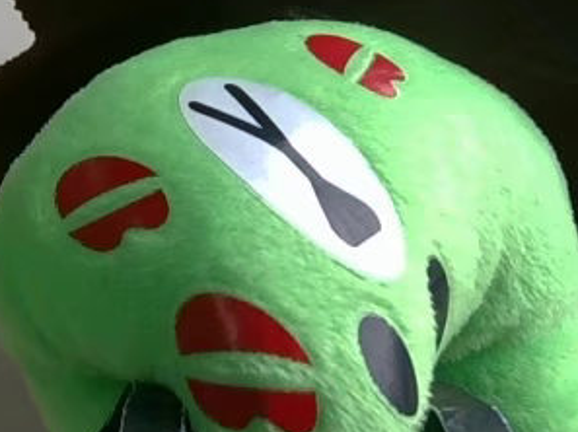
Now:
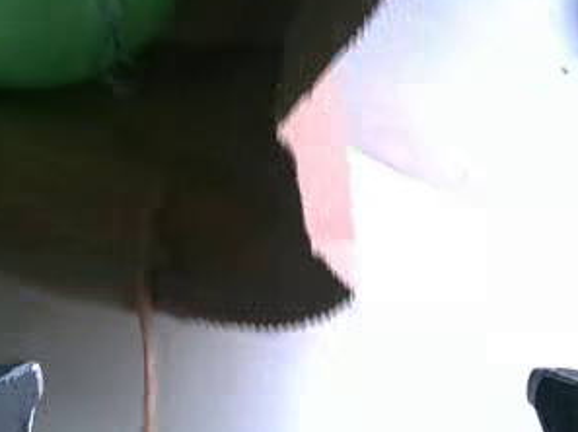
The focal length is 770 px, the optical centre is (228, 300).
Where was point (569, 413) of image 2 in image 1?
on the gripper
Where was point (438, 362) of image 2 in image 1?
out of view
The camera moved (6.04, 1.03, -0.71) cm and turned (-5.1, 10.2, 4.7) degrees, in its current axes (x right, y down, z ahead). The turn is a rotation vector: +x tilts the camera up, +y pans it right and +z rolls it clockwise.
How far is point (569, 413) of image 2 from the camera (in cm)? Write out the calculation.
Match in image 1: it moves with the camera, so can't triangulate
Depth ≈ 9.5 cm
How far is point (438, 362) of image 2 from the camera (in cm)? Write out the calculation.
Match in image 1: out of view, so can't triangulate
Depth ≈ 24.0 cm
